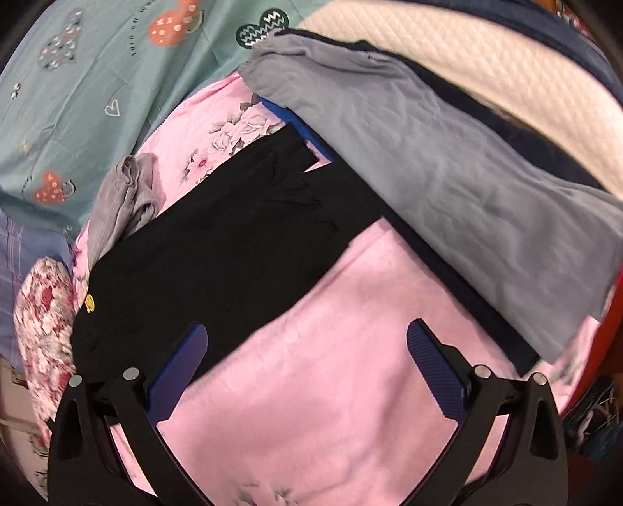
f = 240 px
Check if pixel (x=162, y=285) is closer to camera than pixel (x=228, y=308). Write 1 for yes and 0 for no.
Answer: 0
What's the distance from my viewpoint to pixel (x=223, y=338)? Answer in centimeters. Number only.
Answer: 24
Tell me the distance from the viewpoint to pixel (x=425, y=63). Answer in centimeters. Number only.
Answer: 22
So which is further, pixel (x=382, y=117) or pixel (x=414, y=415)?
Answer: pixel (x=382, y=117)
